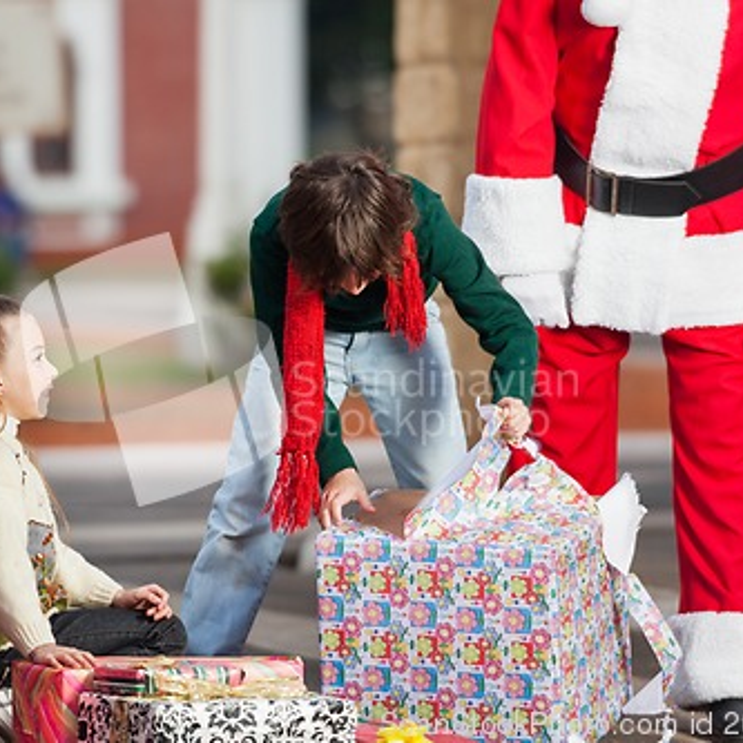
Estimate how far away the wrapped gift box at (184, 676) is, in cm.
829.7
